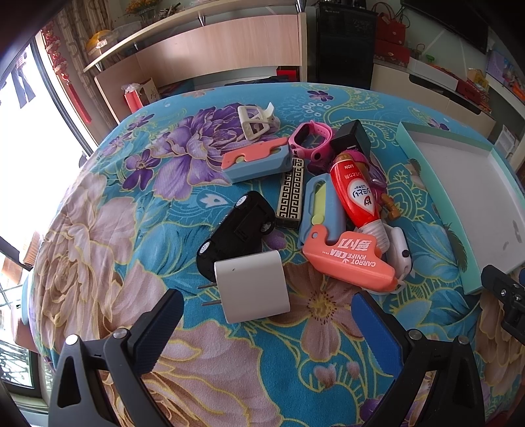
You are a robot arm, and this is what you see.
- Reading the objects left to right like words in a sentence, does the white charger come after or before the red bottle @ <356, 194>? Return JSON.
- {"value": "before"}
- In a horizontally mirrored copy of this shot, the white charger sits on which side of the red bottle @ <356, 194>, right or left? Return JSON.
- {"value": "right"}
